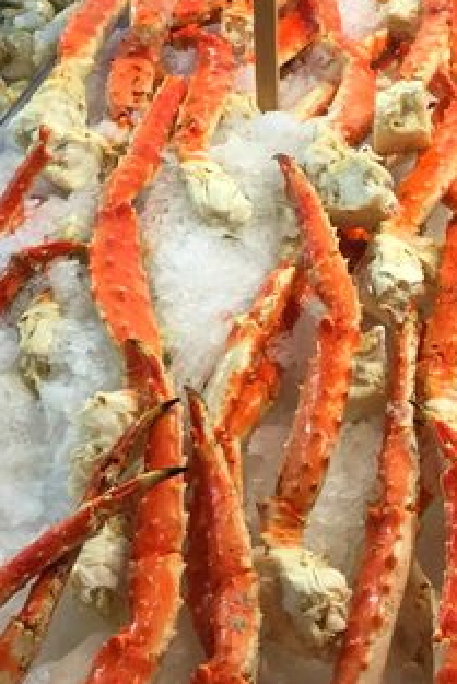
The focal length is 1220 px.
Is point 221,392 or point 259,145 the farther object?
point 259,145

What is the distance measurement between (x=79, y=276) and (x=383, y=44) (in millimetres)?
853

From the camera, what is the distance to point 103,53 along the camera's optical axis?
102 inches

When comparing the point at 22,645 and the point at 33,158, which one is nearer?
the point at 22,645

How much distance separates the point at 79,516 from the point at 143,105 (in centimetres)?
126

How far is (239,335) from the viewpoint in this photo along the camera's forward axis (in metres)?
1.56

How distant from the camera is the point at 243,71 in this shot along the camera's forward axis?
2418mm

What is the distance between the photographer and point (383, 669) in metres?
1.23

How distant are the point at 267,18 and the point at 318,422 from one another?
955 millimetres

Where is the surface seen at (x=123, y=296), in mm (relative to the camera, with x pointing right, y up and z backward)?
(-143, 63, -1660)

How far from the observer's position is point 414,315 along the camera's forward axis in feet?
5.20

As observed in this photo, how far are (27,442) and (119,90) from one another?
2.95 feet

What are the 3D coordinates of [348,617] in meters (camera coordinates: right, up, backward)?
(0.12, -0.27, -1.25)

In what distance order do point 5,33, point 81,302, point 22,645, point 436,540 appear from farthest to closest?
point 5,33 → point 81,302 → point 436,540 → point 22,645

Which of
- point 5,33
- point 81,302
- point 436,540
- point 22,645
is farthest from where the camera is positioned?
point 5,33

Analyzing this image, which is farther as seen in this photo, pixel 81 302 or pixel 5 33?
pixel 5 33

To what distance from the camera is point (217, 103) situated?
2091 millimetres

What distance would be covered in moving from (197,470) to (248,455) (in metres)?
0.25

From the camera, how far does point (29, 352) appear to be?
1669 millimetres

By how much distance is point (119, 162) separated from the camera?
2.03 meters

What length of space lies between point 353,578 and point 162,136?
0.89 metres

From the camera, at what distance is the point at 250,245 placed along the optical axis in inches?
72.5

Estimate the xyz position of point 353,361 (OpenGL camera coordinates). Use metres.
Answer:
(0.15, -0.02, -1.52)
